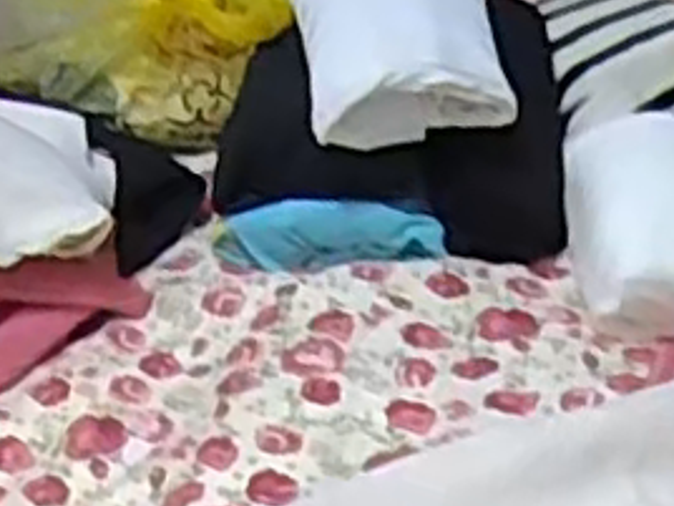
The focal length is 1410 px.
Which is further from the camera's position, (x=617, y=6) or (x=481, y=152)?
(x=617, y=6)

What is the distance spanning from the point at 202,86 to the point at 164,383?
23.8 centimetres

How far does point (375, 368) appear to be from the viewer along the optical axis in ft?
2.219

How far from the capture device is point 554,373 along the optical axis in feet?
2.196

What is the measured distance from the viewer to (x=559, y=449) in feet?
1.971

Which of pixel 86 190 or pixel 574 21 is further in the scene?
pixel 574 21

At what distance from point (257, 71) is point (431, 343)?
0.715 feet

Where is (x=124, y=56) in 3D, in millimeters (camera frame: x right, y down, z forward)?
(-132, -122, 876)

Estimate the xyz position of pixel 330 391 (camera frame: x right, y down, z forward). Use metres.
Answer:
(-0.003, 0.065, 0.659)

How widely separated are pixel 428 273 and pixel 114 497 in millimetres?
212

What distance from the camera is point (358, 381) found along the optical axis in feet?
2.191

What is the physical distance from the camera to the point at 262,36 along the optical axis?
2.736ft

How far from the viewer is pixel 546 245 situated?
30.44 inches

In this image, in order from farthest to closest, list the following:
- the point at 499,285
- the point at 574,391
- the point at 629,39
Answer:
the point at 629,39 → the point at 499,285 → the point at 574,391

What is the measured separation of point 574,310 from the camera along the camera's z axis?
71.7 centimetres

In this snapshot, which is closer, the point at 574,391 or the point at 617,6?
the point at 574,391

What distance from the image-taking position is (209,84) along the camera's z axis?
85.5 centimetres

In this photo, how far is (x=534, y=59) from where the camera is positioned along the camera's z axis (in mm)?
800

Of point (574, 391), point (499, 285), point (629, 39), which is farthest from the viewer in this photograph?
point (629, 39)

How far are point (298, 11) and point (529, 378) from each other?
9.91 inches

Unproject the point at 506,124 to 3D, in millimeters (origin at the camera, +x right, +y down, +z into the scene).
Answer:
(84, -64, 721)

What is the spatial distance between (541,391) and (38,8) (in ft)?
1.382

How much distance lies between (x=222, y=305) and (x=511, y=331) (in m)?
0.146
